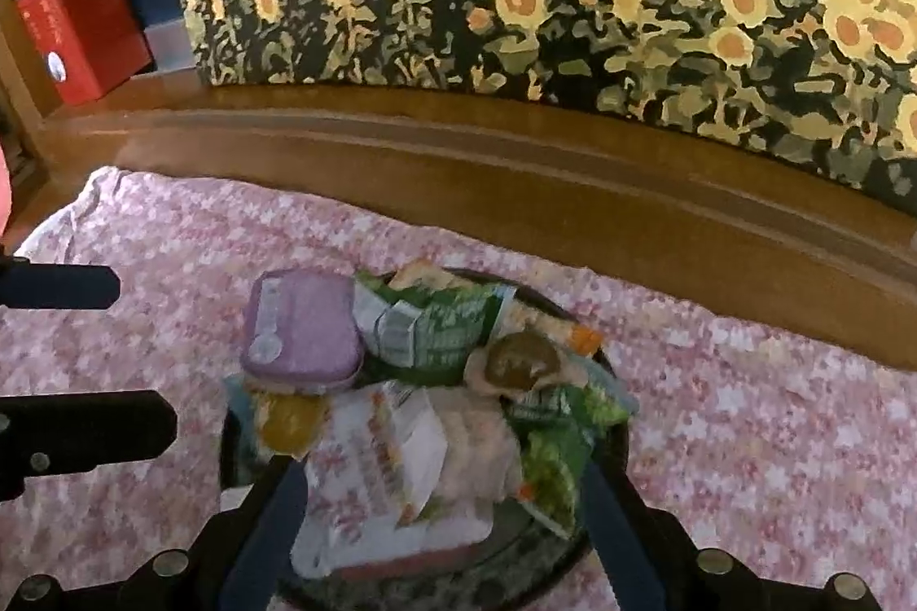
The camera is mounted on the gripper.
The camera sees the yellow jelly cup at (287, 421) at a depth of 18.9 centimetres.
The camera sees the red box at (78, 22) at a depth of 37.1 centimetres.
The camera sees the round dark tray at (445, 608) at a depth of 16.3 centimetres.
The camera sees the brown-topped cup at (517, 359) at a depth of 17.6 centimetres.
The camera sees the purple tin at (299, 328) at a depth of 19.1 centimetres.
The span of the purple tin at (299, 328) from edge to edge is 4.7 centimetres.
